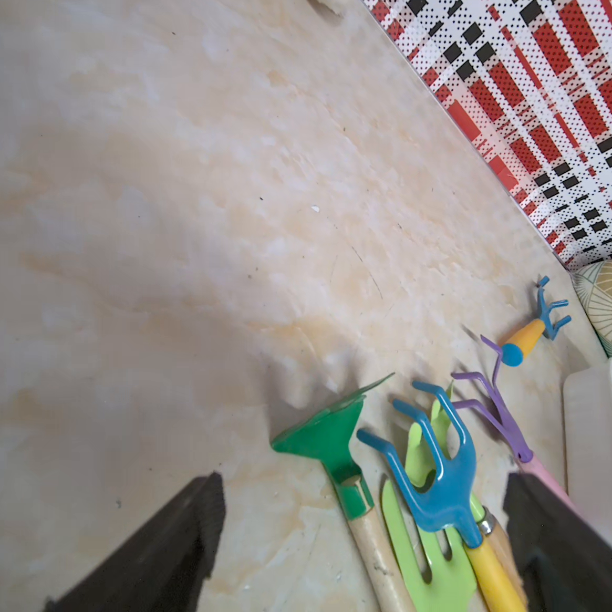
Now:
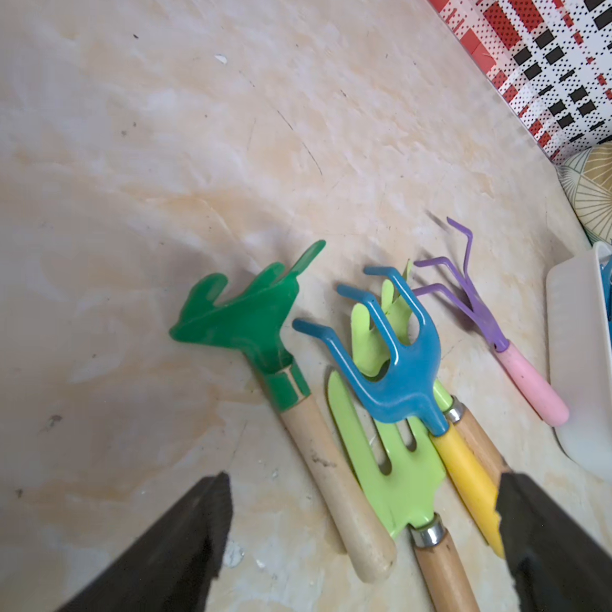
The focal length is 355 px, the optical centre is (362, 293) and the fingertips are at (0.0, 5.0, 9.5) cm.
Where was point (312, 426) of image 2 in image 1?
[375, 535]
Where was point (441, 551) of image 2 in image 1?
out of view
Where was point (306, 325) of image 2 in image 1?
[368, 437]
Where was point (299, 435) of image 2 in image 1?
[363, 542]
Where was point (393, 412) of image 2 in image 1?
[435, 522]
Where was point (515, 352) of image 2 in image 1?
[537, 463]
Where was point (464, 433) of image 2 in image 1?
[494, 545]
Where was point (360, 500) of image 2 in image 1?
[408, 607]
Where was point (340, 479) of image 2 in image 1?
[395, 587]
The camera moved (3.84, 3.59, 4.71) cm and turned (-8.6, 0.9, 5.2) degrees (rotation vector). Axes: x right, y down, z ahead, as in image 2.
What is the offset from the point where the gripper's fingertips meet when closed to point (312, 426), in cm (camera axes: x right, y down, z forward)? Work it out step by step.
In image 1: (375, 535)
Lens distortion: small
Without the rotation = (375, 535) rotated by (8.6, -0.9, -5.2) degrees = (386, 462)
Shift in x = 386 - 312 = 74 px
Pixels from centre = 386 - 362 = 24 px
Depth = (focal length * move right - pixels from centre * move ahead) / shift = (355 * 3.84 - 24 * 4.71) / 74 = (1363.2 - 113.04) / 74 = 1250.16 / 74 = 16.9 cm
Right of the camera ~ -2.4 cm
Down from the camera ~ 5.9 cm
Offset = (right, down, depth) - fingertips = (-2.4, 5.9, 16.9) - (0.0, 5.0, 9.5) = (-2.4, 0.9, 7.4) cm
If I closed now, would that point be between the fingertips? no
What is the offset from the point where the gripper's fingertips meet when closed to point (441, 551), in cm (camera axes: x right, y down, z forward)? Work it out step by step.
In image 1: out of view, so can't triangulate
Depth ~ 20.2 cm
Right of the camera ~ 4.5 cm
Down from the camera ~ 13.8 cm
Offset = (right, down, depth) - fingertips = (4.5, 13.8, 20.2) - (0.0, 5.0, 9.5) = (4.5, 8.8, 10.7) cm
If I closed now, would that point be between the fingertips? no
